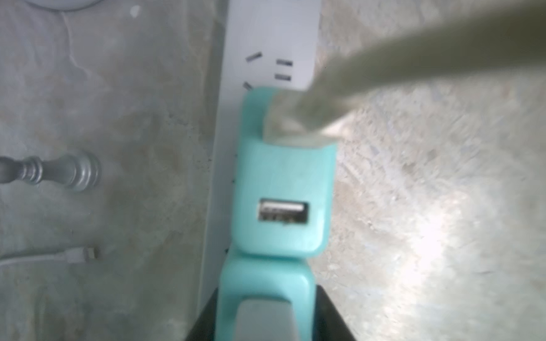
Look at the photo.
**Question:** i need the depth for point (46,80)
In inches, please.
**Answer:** 5.9

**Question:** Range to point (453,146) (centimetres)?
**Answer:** 11.5

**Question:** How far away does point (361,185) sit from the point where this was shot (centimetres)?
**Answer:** 12.2

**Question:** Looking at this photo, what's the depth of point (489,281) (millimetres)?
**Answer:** 113

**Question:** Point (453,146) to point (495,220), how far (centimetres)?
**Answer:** 4.3

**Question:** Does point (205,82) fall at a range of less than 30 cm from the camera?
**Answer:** yes

